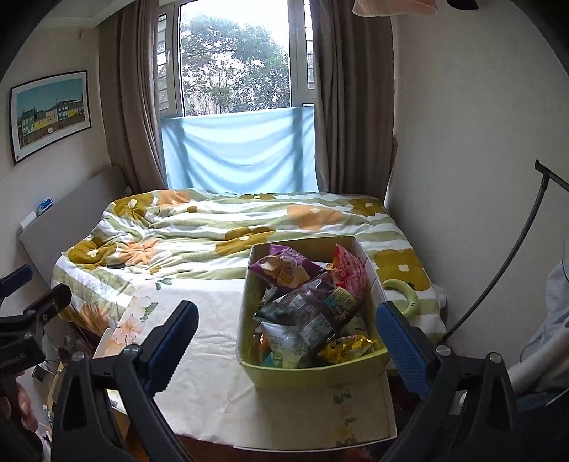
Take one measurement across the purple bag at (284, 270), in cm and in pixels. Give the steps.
Real size ≈ 8.0 cm
Edges: (275, 285), (297, 252)
Apparent size = sqrt((297 - 275)^2 + (285 - 252)^2) = 40 px
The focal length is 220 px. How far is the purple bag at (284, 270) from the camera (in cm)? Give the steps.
Depth = focal length * real size / apparent size = 220 * 8.0 / 40 = 44.0 cm
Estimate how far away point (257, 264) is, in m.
0.43
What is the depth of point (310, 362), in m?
0.31
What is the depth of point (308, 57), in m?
1.14
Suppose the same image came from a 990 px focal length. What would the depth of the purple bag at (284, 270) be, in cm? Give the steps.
Depth = focal length * real size / apparent size = 990 * 8.0 / 40 = 198.0 cm
